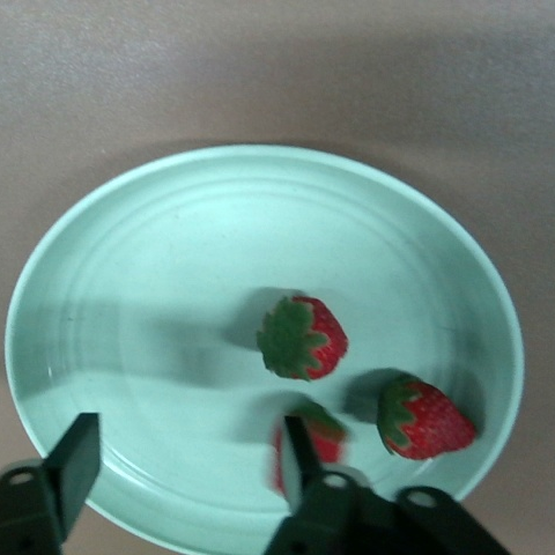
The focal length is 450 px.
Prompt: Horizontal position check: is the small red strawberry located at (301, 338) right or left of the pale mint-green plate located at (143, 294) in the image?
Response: Right.

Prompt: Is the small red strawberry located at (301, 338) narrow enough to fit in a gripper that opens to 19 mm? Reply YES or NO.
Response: NO.

